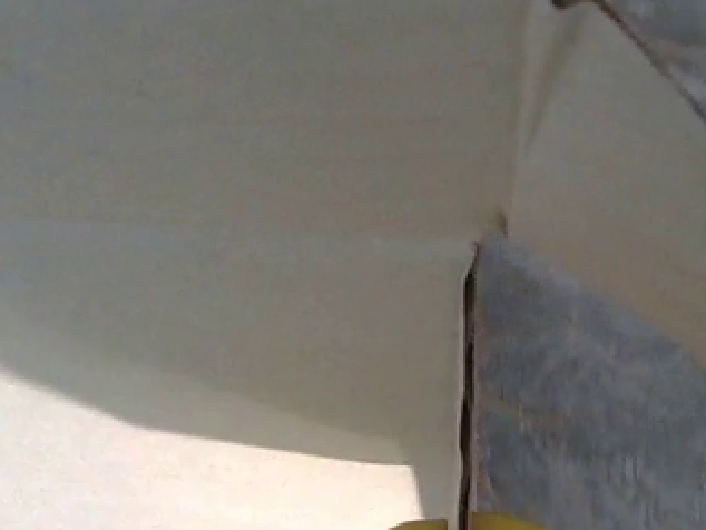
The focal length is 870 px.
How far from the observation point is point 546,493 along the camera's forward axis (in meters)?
0.219

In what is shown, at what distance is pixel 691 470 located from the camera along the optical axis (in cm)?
21.4

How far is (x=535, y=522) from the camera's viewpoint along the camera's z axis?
217 millimetres

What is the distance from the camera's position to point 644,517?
0.212 metres

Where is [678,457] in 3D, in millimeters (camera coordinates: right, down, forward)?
(83, 49, 215)

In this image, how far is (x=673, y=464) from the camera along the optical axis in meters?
0.215

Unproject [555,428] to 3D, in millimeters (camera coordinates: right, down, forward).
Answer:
(53, 43, 224)

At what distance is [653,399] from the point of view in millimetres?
221

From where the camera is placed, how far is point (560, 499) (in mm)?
217

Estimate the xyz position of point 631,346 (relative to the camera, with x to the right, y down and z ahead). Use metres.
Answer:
(0.075, 0.022, 0.227)

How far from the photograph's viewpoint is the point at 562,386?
0.746ft

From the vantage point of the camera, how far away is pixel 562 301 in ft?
0.772
